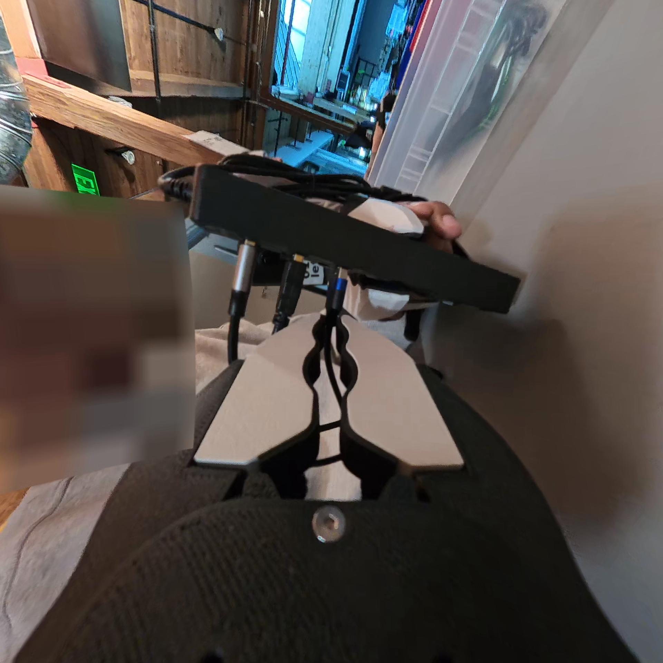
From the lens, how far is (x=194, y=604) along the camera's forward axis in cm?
4.1

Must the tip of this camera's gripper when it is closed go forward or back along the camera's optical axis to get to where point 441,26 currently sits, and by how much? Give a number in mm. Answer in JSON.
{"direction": "forward", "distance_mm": 115}

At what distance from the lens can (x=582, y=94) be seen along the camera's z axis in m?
0.191

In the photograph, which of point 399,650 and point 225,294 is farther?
point 225,294

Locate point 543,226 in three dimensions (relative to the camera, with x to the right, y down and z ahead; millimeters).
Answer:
(143, -71, 188)

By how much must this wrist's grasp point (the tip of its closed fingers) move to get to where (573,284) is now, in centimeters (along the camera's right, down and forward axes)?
(13.1, -1.8, 0.5)

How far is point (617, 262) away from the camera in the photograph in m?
0.132

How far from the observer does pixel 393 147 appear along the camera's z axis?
358 mm

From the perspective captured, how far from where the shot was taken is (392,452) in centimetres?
6.7

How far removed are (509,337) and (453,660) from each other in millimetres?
183

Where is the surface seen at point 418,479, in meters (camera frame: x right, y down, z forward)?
(0.019, 0.033, 0.062)

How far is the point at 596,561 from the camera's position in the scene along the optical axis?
0.339 ft

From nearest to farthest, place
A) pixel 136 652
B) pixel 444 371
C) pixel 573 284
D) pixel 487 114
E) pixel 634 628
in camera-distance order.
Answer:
pixel 136 652 → pixel 634 628 → pixel 573 284 → pixel 444 371 → pixel 487 114

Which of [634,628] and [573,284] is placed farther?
[573,284]

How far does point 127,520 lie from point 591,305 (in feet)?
0.636

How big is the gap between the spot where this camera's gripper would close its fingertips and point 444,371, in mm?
151

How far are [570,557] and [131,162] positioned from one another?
13.188 feet

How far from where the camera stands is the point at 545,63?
0.250 meters

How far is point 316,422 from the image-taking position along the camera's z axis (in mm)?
74

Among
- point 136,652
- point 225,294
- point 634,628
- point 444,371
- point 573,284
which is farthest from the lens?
point 225,294

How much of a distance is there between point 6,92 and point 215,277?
2.837m

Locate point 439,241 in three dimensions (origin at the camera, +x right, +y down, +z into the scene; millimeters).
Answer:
(72, -60, 186)

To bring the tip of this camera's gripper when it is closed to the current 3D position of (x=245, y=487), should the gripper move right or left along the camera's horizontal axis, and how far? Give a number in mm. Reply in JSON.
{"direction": "left", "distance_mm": 18}

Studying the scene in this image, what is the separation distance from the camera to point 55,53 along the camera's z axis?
1.687 m

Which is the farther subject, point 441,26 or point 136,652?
point 441,26

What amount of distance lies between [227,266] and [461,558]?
453.4cm

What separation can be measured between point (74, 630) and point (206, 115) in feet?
17.834
